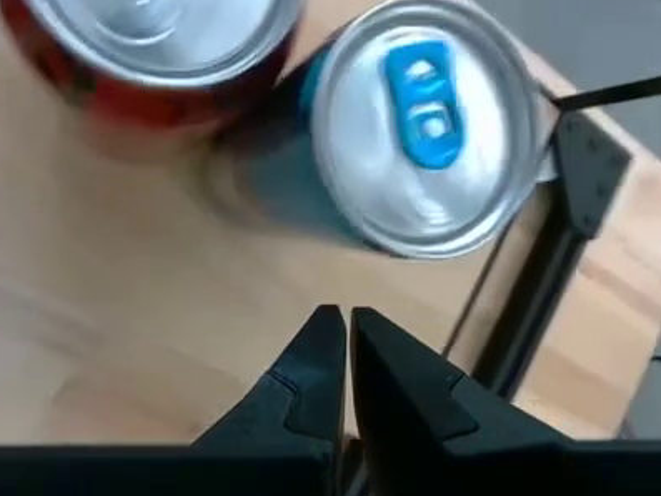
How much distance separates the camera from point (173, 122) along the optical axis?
0.11 metres

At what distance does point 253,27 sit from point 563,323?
12.31 inches

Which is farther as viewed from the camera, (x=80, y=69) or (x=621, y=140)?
(x=621, y=140)

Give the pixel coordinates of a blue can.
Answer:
(418, 122)

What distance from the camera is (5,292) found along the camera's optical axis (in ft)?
0.78

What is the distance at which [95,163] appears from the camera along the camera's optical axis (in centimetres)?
20.9

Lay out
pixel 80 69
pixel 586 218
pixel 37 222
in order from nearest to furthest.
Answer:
pixel 80 69, pixel 37 222, pixel 586 218

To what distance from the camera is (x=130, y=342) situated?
10.28 inches

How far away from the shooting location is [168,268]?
0.22 m

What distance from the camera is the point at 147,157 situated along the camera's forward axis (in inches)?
8.48

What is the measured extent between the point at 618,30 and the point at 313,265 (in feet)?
5.00

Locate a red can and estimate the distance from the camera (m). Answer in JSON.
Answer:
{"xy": [152, 14], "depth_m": 0.099}

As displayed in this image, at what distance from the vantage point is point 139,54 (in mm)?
99

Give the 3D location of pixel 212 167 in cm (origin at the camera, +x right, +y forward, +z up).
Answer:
(-5.0, 22.6, 3.4)

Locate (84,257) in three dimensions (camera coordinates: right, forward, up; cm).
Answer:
(-9.8, 21.0, -0.4)

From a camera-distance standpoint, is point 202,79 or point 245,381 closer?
point 202,79

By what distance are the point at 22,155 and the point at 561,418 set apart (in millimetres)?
347

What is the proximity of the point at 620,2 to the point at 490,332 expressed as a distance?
145.8 centimetres

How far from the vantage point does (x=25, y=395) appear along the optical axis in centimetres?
24.5
